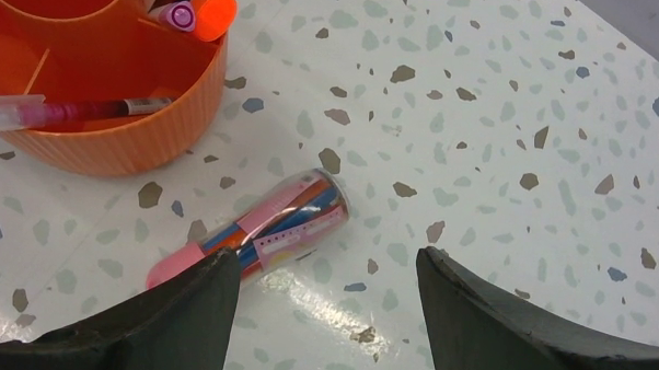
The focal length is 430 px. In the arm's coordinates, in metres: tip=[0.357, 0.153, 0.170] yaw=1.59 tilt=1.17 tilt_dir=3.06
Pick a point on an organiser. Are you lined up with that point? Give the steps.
Organiser: at (60, 29)
Going straight down, the gripper lands at: (276, 293)
Offset right in the picture ≈ -0.111 m
Offset up in the picture ≈ 0.101 m
Picture right, in the arm's axes = (cos(yaw), sin(yaw)) = (cos(1.59), sin(1.59)) = (-0.019, 1.000)
Picture up, in the arm's axes = (-sin(yaw), cos(yaw)) = (-1.000, -0.019)
Move = offset right * picture right + offset up * picture up = -0.111 * (-0.019, 1.000) + 0.101 * (-1.000, -0.019) = (-0.099, -0.113) m
Goal = tip + move = (0.357, 0.153) + (-0.099, -0.113) = (0.258, 0.040) m
Length of the move = sqrt((-0.099)^2 + (-0.113)^2) = 0.150 m
Lined up (within 0.02 m)? 0.150 >= 0.02, so no
